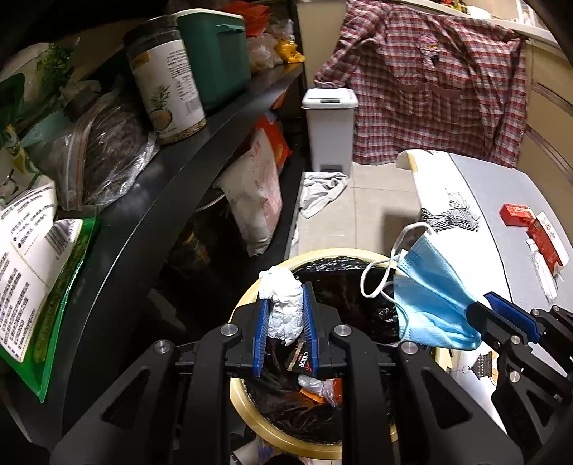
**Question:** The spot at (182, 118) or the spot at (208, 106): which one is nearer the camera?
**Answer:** The spot at (182, 118).

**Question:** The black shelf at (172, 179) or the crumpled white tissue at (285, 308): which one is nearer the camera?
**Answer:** The crumpled white tissue.

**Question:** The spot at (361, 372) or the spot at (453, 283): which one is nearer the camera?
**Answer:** The spot at (361, 372).

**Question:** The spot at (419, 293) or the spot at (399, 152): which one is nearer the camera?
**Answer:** The spot at (419, 293).

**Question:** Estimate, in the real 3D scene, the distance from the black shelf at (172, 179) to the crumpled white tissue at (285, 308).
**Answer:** 12.8 centimetres.

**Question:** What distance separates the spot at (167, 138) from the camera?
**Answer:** 20.0 centimetres.

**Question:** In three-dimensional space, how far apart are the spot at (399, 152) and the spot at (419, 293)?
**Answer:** 97.7 centimetres.

